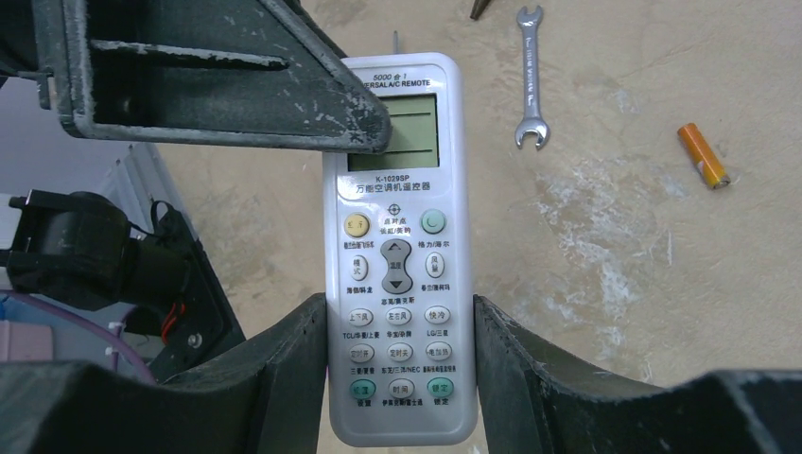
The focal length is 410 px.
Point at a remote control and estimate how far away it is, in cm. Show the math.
Pixel: (399, 279)
Opposite edges: (325, 253), (469, 247)
Span in pixels = √((469 − 325)² + (253 − 247)²) = 144 px
Real span ≈ 4.7 cm
Depth = focal length × real span ÷ span in pixels = 410 × 4.7 ÷ 144 = 13.4 cm
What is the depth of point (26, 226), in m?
0.313
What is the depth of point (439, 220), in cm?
13.2
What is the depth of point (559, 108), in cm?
30.3
